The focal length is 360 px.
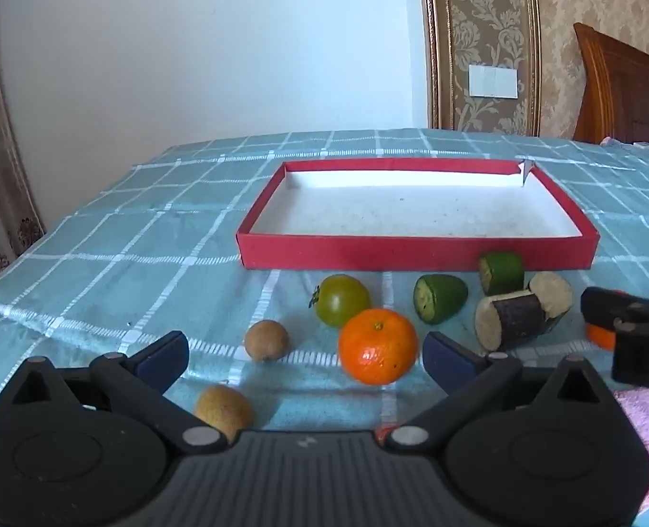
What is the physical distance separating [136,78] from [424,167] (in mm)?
808

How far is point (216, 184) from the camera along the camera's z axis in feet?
1.610

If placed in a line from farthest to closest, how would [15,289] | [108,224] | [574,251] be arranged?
[108,224] → [15,289] → [574,251]

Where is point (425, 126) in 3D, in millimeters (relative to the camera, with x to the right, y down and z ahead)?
(276, -367, 886)

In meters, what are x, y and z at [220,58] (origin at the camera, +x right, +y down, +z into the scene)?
(-0.265, -0.530, 0.783)

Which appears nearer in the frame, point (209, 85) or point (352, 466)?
point (352, 466)

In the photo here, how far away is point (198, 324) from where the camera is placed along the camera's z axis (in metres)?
0.242

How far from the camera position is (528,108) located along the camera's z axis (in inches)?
34.92

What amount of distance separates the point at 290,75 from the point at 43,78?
741 mm

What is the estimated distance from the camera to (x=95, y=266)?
319 millimetres

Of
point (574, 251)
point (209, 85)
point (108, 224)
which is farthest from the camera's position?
point (209, 85)

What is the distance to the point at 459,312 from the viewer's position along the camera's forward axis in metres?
0.236

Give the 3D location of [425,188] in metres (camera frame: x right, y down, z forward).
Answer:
(0.122, -0.089, 0.409)

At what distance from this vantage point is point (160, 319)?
9.80 inches

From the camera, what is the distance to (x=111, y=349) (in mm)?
219

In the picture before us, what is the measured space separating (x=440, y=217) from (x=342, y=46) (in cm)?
70.5

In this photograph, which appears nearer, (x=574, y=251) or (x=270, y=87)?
(x=574, y=251)

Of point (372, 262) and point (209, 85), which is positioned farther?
point (209, 85)

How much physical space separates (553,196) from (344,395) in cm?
32.0

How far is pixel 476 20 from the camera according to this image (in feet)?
2.410

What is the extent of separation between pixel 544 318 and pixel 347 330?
128 millimetres

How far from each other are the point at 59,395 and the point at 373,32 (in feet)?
3.301

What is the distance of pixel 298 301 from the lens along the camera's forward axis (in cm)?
26.1
